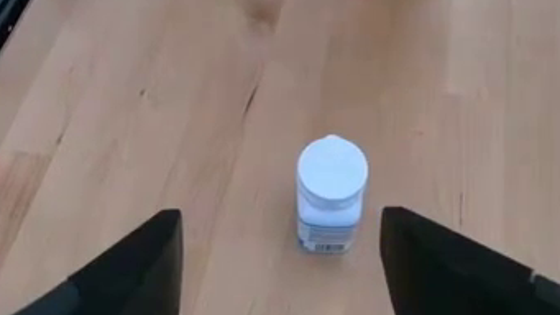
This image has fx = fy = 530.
Q: Can you tell how far point x=268, y=260 is from the camera?
A: roughly 0.36 m
Q: Which is nearer to the camera, would you say: point x=257, y=33 or point x=142, y=199?
A: point x=142, y=199
Q: Quick one: depth of point x=138, y=79?
A: roughly 0.43 m
Q: Which of the two, point x=238, y=204 or point x=347, y=173, is further from the camera?
A: point x=238, y=204
Q: Point x=316, y=5: less than 1 m from camera? True or false?
A: true
